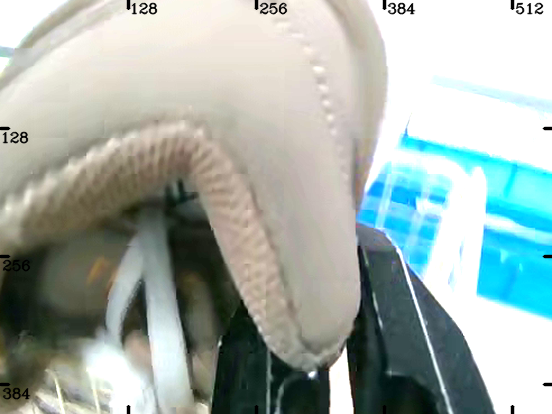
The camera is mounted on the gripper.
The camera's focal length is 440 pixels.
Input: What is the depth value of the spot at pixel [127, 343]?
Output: Around 8.3 centimeters.
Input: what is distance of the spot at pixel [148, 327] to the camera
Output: I'd estimate 8.1 centimeters.
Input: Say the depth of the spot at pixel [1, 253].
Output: I'd estimate 6.7 centimeters.
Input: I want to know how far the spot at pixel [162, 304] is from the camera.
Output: It's roughly 8.1 centimeters from the lens.
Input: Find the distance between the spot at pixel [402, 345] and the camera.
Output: I'd estimate 5.9 centimeters.
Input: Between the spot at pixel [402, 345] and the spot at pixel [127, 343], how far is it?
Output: It's about 5.2 centimeters.
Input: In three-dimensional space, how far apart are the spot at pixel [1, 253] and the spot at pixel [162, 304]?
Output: Around 2.7 centimeters.
